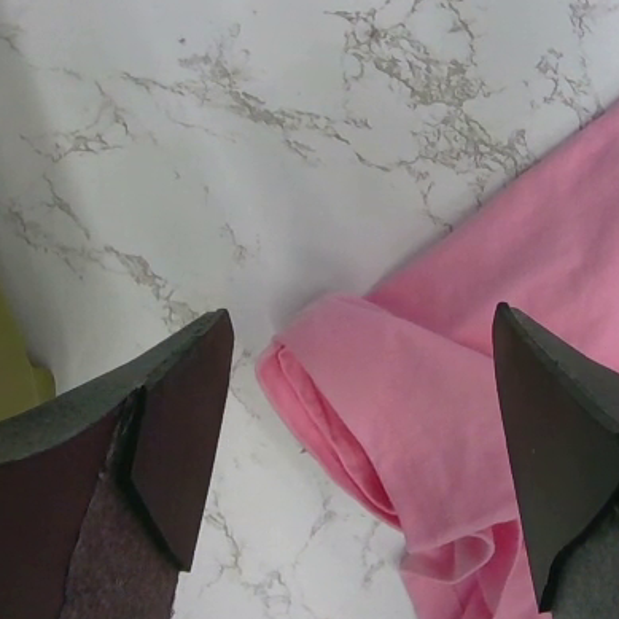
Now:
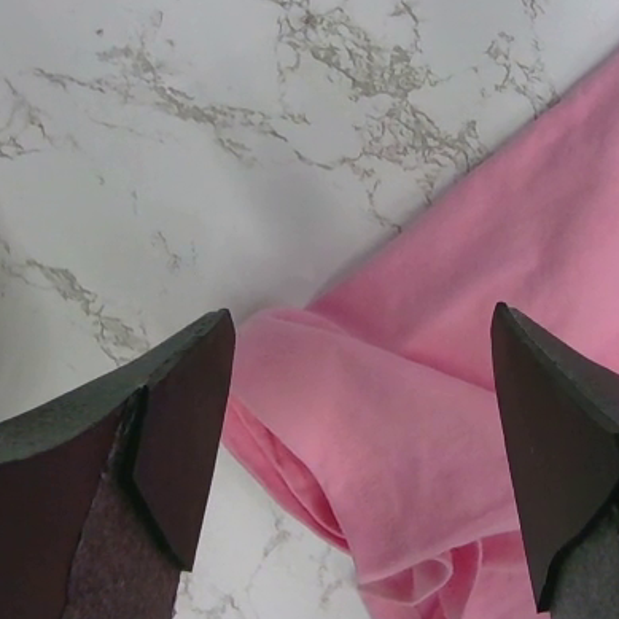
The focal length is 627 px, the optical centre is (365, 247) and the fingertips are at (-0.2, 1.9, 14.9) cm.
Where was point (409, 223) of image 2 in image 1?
[460, 222]
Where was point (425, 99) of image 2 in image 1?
[478, 108]
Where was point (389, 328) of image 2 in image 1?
[442, 316]
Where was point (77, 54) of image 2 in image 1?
[160, 60]
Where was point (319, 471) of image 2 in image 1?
[371, 449]
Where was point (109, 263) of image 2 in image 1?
[179, 251]
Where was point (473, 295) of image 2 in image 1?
[520, 289]
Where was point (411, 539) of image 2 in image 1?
[458, 514]
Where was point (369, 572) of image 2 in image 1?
[419, 544]
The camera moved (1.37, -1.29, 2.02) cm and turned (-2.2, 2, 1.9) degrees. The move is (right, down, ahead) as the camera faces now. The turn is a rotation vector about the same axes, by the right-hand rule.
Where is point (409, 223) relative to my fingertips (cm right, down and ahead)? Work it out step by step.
In image 1: (460, 222)
Lens distortion: small
Corrected for the turn = (460, 222) rotated by (2.2, -2, -1.9) degrees = (437, 195)
Disparity in x = 437 − 409 = 28 px
Pixels from centre = 437 − 365 = 72 px
Depth = (focal length × move right − pixels from centre × move ahead) ÷ disparity = (627 × 1.37 − 72 × 2.02) ÷ 28 = (858.99 − 145.44) ÷ 28 = 713.55 ÷ 28 = 25.5 cm
Right of the camera = (x − centre x) × depth ÷ focal length = (409 − 365) × 25.5 ÷ 627 = 1.8 cm
Down from the camera = (y − centre y) × depth ÷ focal length = (223 − 247) × 25.5 ÷ 627 = -1.0 cm
Offset = (right, down, depth) − fingertips = (1.8, -1.0, 25.5) − (-0.2, 1.9, 14.9) = (2.0, -2.9, 10.6) cm
Between the fingers? no
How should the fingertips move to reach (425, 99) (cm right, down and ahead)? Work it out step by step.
In image 1: (478, 108)
Lens distortion: small
Corrected for the turn = (478, 108) rotated by (2.2, -2, -1.9) degrees = (451, 80)
Disparity in x = 451 − 425 = 26 px
Pixels from centre = 451 − 365 = 86 px
Depth = (focal length × move right − pixels from centre × move ahead) ÷ disparity = (627 × 1.37 − 86 × 2.02) ÷ 26 = (858.99 − 173.72) ÷ 26 = 685.27 ÷ 26 = 26.4 cm
Right of the camera = (x − centre x) × depth ÷ focal length = (425 − 365) × 26.4 ÷ 627 = 2.5 cm
Down from the camera = (y − centre y) × depth ÷ focal length = (99 − 247) × 26.4 ÷ 627 = -6.2 cm
Offset = (right, down, depth) − fingertips = (2.5, -6.2, 26.4) − (-0.2, 1.9, 14.9) = (2.7, -8.1, 11.5) cm
Between the fingers? no
